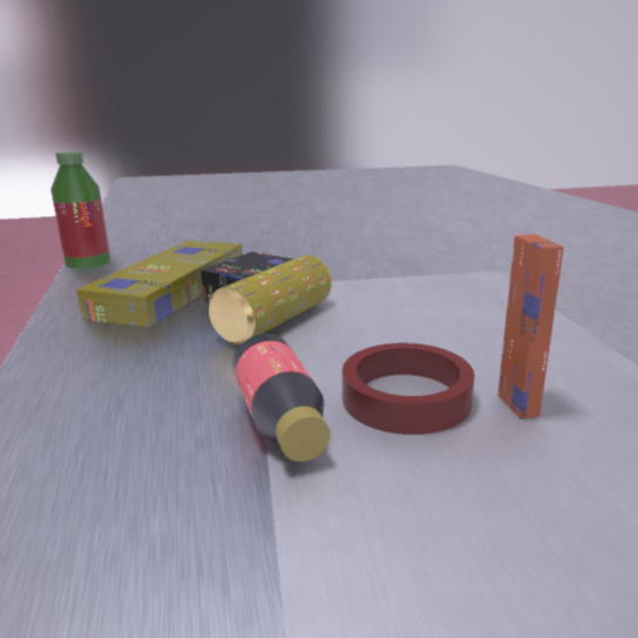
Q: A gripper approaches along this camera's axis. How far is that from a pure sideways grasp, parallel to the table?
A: 22°
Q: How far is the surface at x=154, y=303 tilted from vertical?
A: 0°
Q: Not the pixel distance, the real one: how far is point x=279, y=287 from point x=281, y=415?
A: 20.8 cm
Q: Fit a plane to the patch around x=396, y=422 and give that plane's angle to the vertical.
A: 0°
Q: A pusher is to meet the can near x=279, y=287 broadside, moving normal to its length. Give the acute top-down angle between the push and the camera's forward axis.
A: 56°
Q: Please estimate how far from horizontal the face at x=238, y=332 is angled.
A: 89°
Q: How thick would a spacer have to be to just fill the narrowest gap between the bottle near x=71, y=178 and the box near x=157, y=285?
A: 10.8 cm
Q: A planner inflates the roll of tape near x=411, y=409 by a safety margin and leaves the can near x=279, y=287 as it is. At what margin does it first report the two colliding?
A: 10.5 cm
